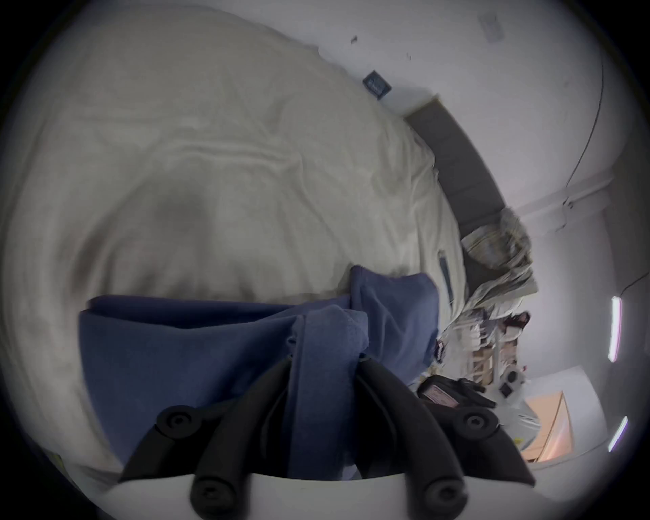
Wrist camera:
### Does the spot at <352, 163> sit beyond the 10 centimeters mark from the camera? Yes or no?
Yes.

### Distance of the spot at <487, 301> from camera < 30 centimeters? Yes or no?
No.

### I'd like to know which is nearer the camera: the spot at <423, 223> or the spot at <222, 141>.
The spot at <222, 141>.

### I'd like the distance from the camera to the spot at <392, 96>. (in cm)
Approximately 85.3 centimeters.

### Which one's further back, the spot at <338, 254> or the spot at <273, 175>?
The spot at <338, 254>.

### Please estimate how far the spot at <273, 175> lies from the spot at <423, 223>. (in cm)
Approximately 41.9 centimeters.

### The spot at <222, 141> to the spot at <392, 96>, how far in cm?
Approximately 124.4 centimeters.

